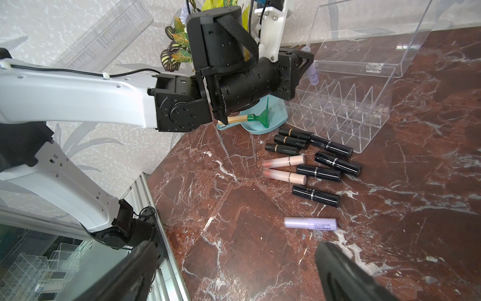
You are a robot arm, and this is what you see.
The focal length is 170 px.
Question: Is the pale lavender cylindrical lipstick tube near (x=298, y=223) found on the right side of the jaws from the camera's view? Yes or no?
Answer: Yes.

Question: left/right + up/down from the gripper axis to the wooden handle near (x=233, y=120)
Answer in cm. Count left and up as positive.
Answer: [+0.9, -5.6]

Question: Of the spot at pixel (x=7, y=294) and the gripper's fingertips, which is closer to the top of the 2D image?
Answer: The gripper's fingertips.

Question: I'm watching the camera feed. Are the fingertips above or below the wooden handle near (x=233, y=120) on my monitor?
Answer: Below.

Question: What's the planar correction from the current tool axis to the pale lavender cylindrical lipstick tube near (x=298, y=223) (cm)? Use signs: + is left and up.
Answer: [-10.7, -14.5]

